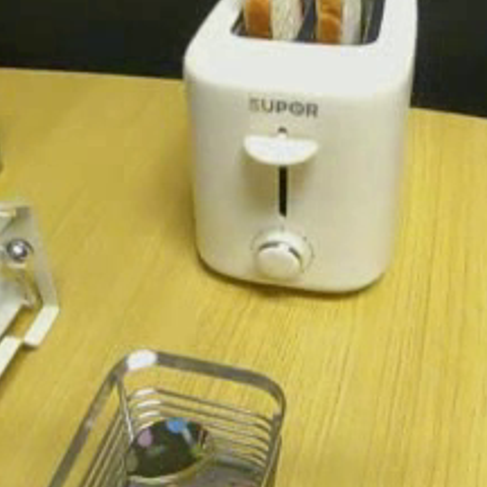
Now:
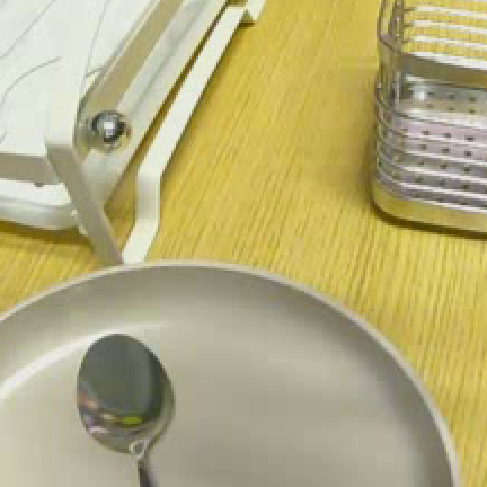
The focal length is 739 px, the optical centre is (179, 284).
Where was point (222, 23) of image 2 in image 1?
out of view
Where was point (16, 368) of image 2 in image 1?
out of view
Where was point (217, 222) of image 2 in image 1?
out of view
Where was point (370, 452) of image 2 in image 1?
out of view
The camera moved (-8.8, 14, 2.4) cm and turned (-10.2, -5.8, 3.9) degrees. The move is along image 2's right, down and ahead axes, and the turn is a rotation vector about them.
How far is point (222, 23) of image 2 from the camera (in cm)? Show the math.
In image 1: out of view, so can't triangulate
Estimated depth ~ 39.3 cm
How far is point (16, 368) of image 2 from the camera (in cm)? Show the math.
In image 1: out of view, so can't triangulate
Estimated depth ~ 28.8 cm
